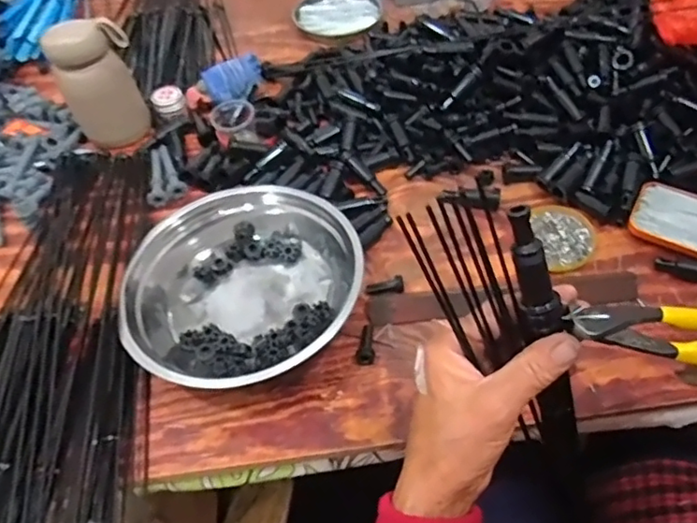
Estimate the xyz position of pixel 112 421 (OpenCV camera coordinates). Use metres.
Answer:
(-0.203, 0.140, 0.552)

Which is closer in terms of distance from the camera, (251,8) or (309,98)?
(309,98)

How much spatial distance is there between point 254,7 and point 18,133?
41.0cm

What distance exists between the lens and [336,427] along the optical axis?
524 mm

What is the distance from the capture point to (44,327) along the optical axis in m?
0.596

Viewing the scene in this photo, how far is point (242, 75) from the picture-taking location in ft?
2.606

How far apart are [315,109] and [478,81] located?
217 millimetres

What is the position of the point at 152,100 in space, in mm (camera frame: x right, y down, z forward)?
(-247, -208, 797)

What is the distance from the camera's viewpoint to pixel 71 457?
21.20 inches

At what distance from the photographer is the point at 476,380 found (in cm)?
33.5

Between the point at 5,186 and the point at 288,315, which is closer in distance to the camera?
the point at 288,315

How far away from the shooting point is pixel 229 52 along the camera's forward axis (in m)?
0.911

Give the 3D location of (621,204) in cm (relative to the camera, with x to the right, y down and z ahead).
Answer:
(29.7, -6.2, 60.0)

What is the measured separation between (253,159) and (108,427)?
33.9cm

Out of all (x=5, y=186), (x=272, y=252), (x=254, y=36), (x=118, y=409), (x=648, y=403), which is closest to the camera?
(x=648, y=403)

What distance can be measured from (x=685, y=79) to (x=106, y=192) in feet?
2.345

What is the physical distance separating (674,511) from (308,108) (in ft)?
2.076

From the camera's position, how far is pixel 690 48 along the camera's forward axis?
669 mm

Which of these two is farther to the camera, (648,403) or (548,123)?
(548,123)

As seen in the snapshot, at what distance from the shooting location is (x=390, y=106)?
740 mm

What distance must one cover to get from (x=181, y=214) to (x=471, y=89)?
369 millimetres

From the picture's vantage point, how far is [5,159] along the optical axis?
0.768 m

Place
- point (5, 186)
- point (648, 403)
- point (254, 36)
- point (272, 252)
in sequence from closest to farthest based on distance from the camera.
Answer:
point (648, 403)
point (272, 252)
point (5, 186)
point (254, 36)
